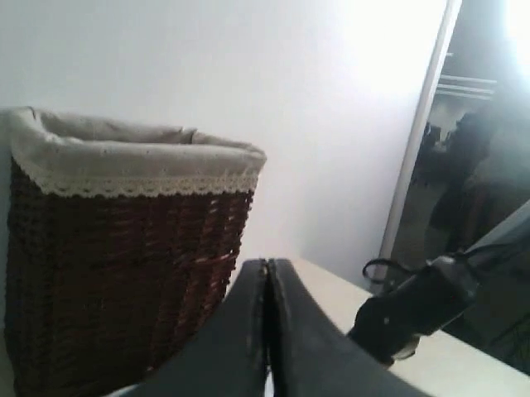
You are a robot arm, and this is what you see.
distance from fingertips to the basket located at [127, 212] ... 41.7 centimeters
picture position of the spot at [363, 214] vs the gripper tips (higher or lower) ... higher
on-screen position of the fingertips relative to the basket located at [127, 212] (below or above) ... below
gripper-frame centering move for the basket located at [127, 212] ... 16.8 centimeters to the left / 14.2 centimeters down
